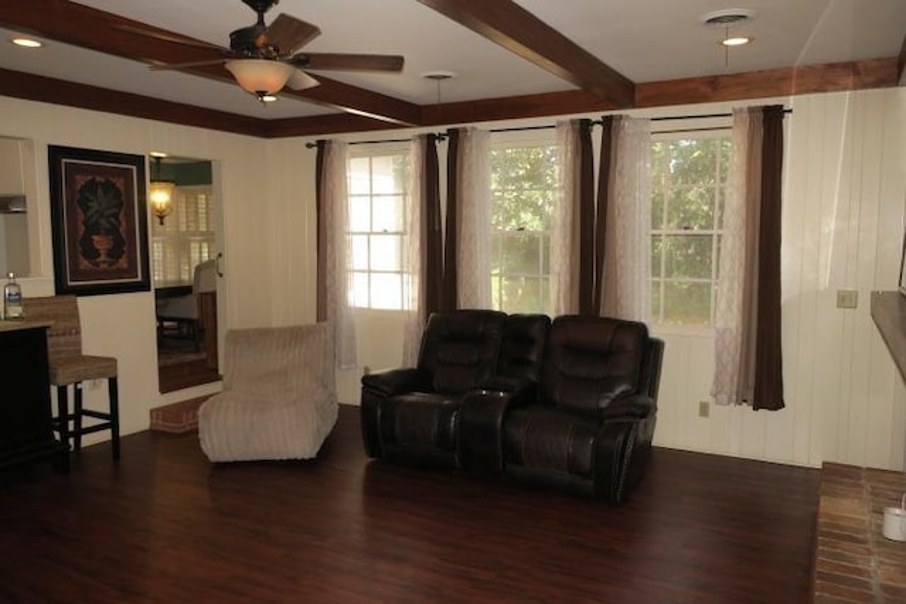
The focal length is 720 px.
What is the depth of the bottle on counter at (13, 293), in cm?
439.5
